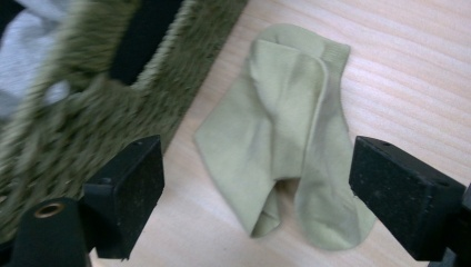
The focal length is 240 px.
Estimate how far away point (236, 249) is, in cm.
18.3
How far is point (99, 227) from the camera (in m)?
0.066
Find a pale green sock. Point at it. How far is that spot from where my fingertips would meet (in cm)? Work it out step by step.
Where the fingertips would meet: pixel (253, 151), depth ~ 11.2 cm
Pale green sock: pixel (283, 138), depth ~ 16.9 cm
Forward = object depth - fingertip depth = 16.9 - 11.2 = 5.7 cm
Right of the fingertips ~ 2.5 cm
Down from the fingertips ~ -0.5 cm
Distance = sqrt(forward**2 + right**2 + down**2) = sqrt(5.7**2 + 2.5**2 + (-0.5)**2) = 6.2 cm
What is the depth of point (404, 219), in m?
0.070
